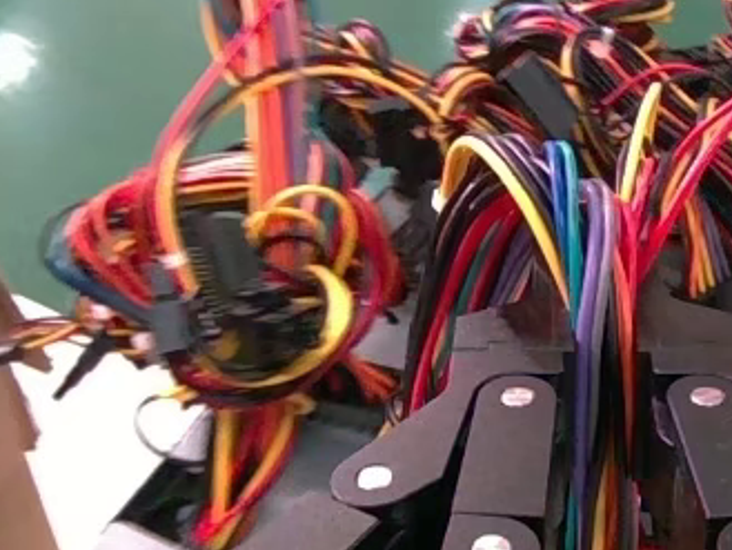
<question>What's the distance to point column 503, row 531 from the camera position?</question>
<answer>9.1 cm.</answer>
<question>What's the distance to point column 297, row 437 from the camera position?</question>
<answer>23.3 cm.</answer>
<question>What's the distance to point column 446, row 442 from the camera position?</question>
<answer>10.8 cm.</answer>
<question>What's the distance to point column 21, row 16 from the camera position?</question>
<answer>195.1 cm.</answer>
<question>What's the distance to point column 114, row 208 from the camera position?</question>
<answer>29.6 cm.</answer>
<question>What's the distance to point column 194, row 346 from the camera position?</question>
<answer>20.5 cm.</answer>
